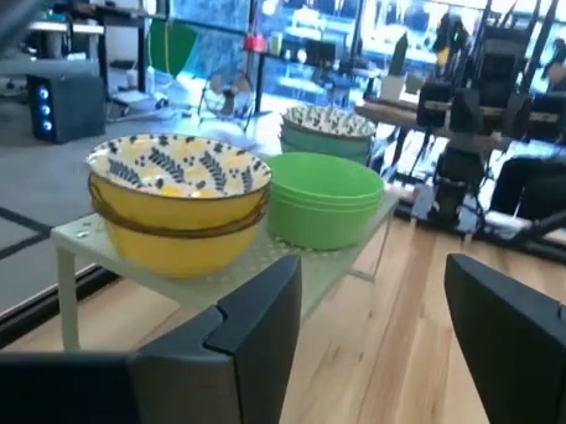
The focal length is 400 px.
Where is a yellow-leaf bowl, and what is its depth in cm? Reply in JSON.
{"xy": [178, 184], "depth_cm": 33.5}
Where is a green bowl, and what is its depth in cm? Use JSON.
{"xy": [300, 221], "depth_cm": 34.5}
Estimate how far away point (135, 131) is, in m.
3.569
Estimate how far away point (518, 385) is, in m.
0.072
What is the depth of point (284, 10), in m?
4.193
